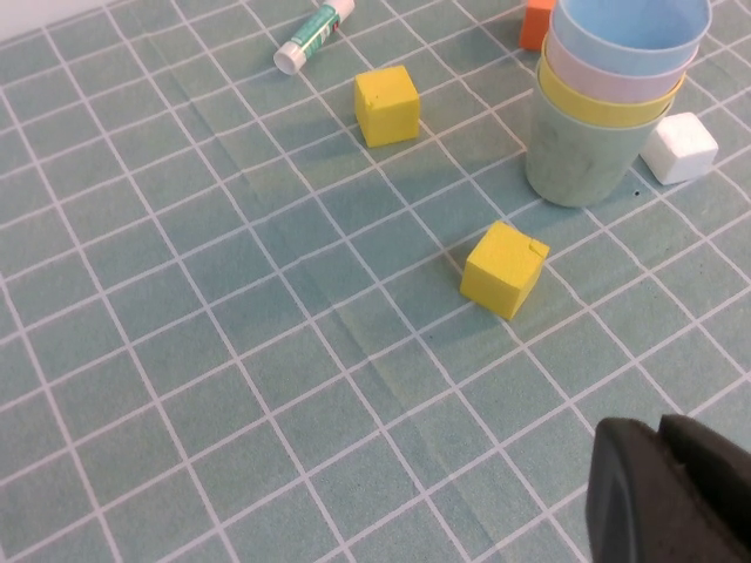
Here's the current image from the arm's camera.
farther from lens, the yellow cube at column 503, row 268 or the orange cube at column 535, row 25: The orange cube
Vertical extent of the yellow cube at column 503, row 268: 0.036 m
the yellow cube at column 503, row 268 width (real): 0.039 m
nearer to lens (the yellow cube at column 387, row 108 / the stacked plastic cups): The stacked plastic cups
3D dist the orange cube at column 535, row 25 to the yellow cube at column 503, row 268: 0.226 m
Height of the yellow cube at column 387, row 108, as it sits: 0.038 m
